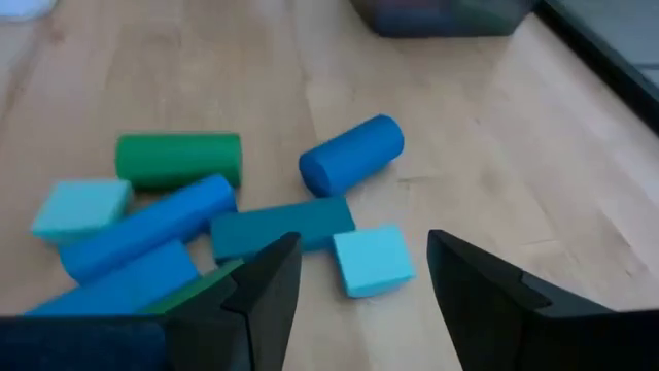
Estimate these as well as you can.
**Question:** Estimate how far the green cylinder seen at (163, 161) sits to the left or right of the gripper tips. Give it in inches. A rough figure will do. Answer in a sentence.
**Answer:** I need to move sideways to line up with the green cylinder seen at (163, 161), and the move is 4in left.

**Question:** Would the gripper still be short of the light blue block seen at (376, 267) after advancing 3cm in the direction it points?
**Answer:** yes

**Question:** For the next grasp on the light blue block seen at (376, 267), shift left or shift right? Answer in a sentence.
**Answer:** For alignment with the light blue block seen at (376, 267), the direction of travel is right.

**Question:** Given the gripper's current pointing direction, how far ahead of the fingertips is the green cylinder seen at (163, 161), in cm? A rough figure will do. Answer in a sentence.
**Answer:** For the fingertips to be even with the green cylinder seen at (163, 161), the arm must advance 7cm.

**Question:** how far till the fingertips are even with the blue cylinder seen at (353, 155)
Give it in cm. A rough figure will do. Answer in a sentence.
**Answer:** Looking down the gripper's axis, the fingertips are behind the blue cylinder seen at (353, 155) by 9cm.

